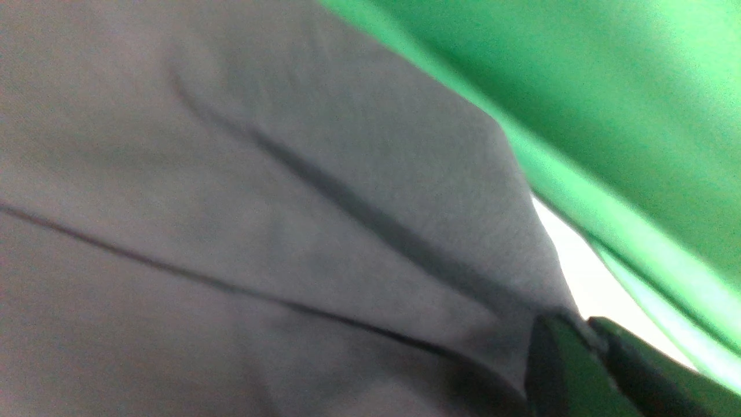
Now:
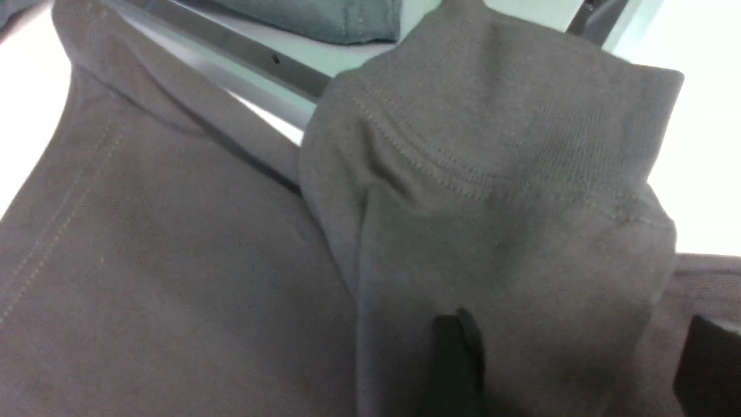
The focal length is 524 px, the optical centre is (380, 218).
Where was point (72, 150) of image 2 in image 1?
out of view
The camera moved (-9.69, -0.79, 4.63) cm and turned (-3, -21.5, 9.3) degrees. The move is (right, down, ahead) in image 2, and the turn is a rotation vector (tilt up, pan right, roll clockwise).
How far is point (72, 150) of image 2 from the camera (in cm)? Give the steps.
Same point in image 1: out of view, so can't triangulate
Estimated depth ~ 20.3 cm
